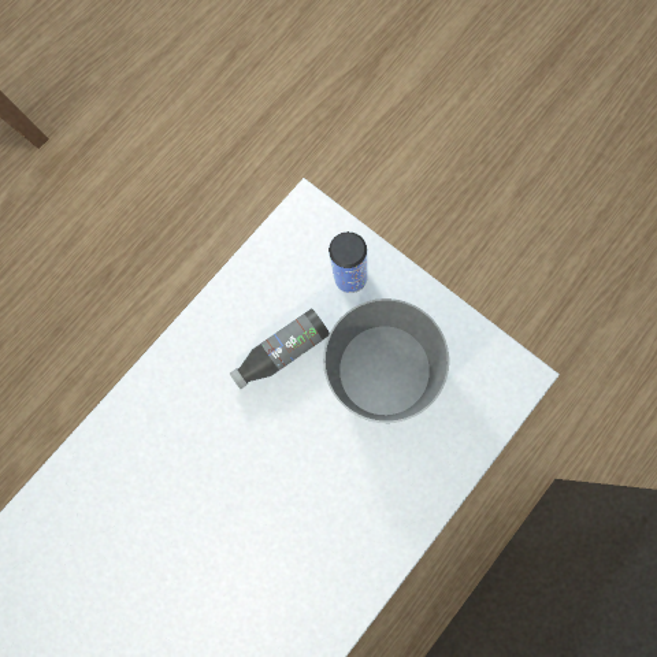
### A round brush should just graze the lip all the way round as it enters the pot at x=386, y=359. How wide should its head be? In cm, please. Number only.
16.6

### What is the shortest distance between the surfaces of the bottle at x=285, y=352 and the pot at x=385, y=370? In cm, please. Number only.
2.0

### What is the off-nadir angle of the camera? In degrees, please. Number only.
13

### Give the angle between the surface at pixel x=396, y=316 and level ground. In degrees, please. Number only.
80

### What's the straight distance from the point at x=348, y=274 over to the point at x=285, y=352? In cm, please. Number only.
14.9

